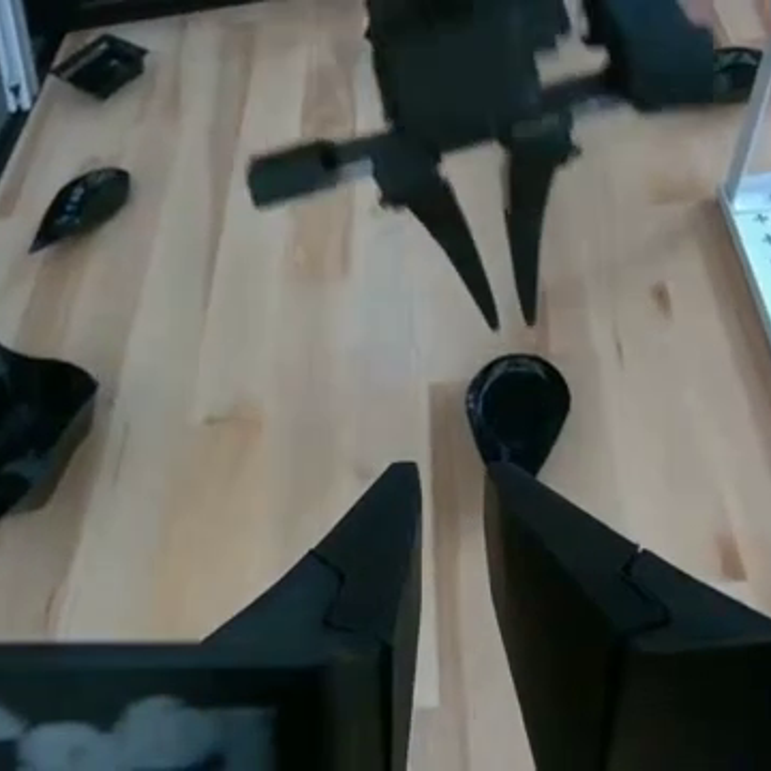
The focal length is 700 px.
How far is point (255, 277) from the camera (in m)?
0.424
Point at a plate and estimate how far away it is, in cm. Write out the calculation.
Location: (517, 407)
Opposite edges: (465, 398), (565, 423)
Span in pixels = √((565 - 465)² + (423 - 398)²) = 103 px
True span ≈ 4.9 cm
Depth = focal length × true span / span in pixels = 700 × 4.9 / 103 = 33.3 cm
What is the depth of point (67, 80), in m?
0.560
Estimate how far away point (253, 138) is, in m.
0.501
